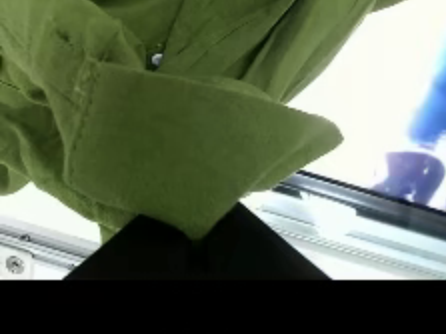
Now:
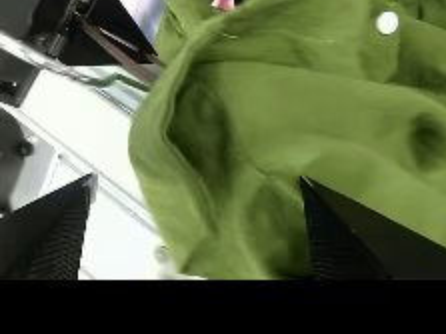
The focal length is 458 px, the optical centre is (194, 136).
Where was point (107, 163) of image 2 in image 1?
out of view
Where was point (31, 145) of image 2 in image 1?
out of view
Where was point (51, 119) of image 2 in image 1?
out of view
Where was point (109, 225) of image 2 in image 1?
out of view
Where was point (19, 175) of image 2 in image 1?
out of view
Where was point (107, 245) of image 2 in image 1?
out of view
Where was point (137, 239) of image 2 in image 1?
out of view
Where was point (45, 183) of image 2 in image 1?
out of view
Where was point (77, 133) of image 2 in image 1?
out of view
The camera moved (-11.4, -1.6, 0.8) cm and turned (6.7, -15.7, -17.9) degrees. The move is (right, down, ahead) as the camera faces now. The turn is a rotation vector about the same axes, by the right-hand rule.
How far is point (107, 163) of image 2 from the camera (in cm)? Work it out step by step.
In image 1: out of view, so can't triangulate
Estimated depth ≈ 54.5 cm
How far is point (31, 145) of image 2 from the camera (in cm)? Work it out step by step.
In image 1: out of view, so can't triangulate
Estimated depth ≈ 59.9 cm
